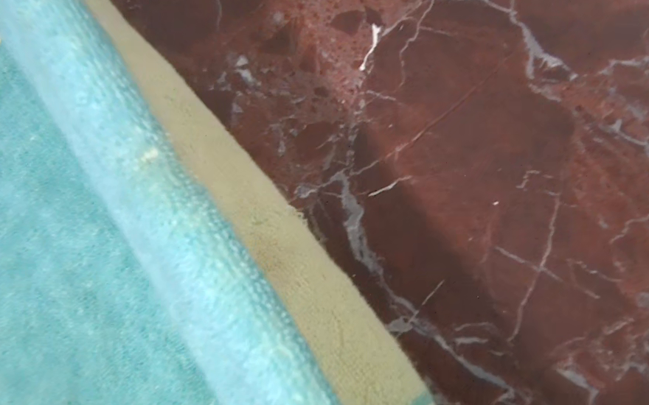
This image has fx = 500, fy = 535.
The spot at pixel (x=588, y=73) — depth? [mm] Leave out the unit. 239
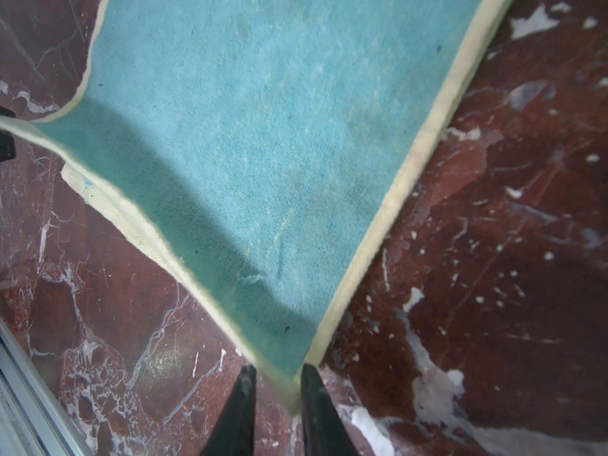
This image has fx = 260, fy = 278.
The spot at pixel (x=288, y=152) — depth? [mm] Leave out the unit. 121
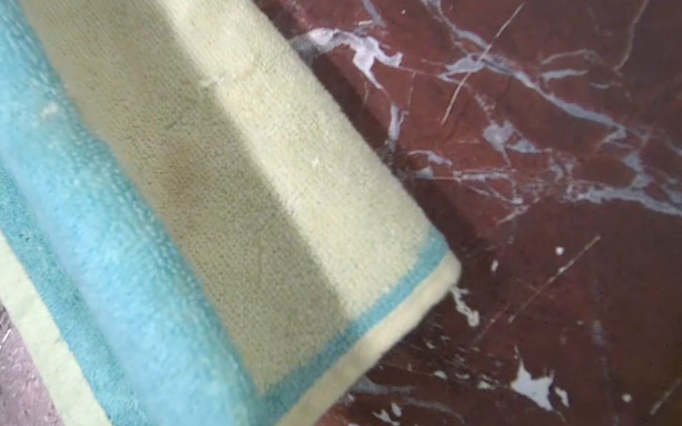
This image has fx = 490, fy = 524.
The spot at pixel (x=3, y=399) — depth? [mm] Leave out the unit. 147
